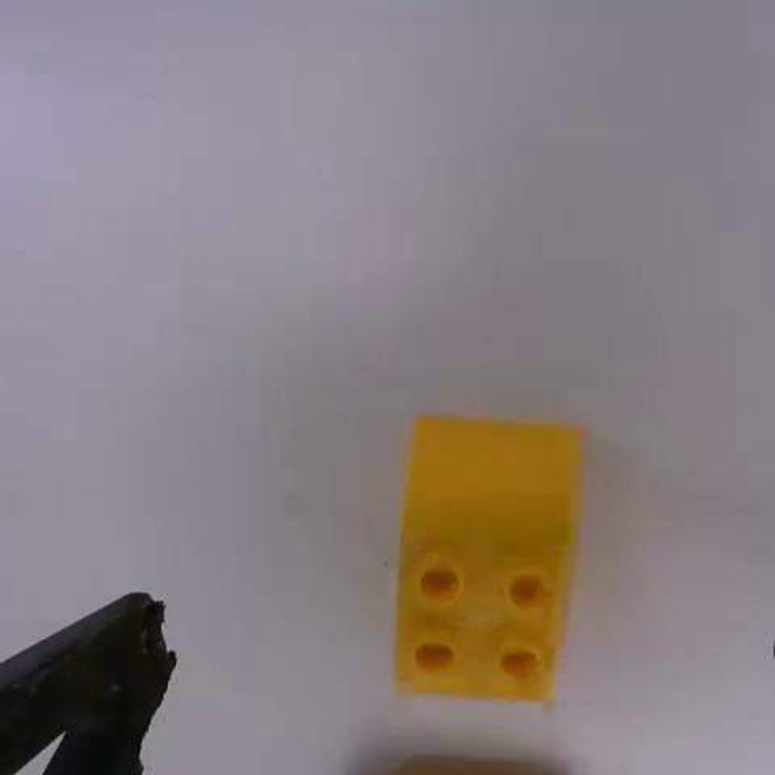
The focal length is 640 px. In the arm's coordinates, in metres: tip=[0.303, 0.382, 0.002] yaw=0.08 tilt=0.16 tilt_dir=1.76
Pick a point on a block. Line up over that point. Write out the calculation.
Block: at (491, 501)
Spot straight below the gripper: (473, 572)
Offset right in the picture ≈ 0.003 m
Offset up in the picture ≈ 0.012 m
Picture right, in the arm's axes = (cos(yaw), sin(yaw)) = (cos(0.08), sin(0.08)) = (0.997, 0.080)
Picture up, in the arm's axes = (-sin(yaw), cos(yaw)) = (-0.080, 0.997)
Move = offset right × picture right + offset up × picture up = 0.003 × (0.997, 0.080) + 0.012 × (-0.080, 0.997) = (0.002, 0.012) m
Target = tip + move = (0.303, 0.382) + (0.002, 0.012) = (0.305, 0.394) m
Length of the move = √(0.002² + 0.012²) = 0.012 m
Lined up before moving (within 0.02 m)? 0.012 < 0.02, so yes
